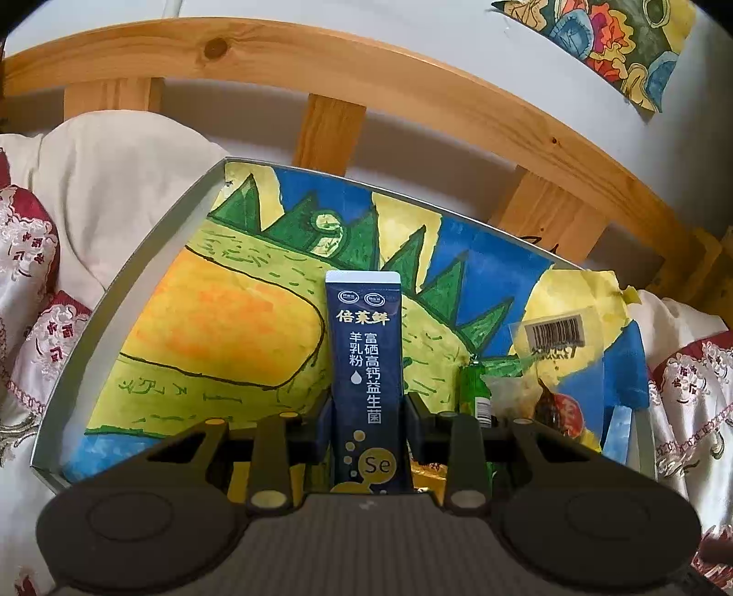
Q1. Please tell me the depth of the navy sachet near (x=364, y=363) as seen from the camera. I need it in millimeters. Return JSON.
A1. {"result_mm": 135}

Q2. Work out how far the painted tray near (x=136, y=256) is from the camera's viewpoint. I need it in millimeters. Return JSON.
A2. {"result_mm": 164}

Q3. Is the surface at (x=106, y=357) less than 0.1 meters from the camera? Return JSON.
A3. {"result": false}

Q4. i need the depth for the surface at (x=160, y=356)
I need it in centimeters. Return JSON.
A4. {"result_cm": 16.7}

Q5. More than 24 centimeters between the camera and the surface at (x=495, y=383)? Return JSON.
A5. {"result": false}

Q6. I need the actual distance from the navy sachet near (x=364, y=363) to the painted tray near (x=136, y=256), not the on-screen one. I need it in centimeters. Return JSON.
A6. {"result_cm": 14.9}

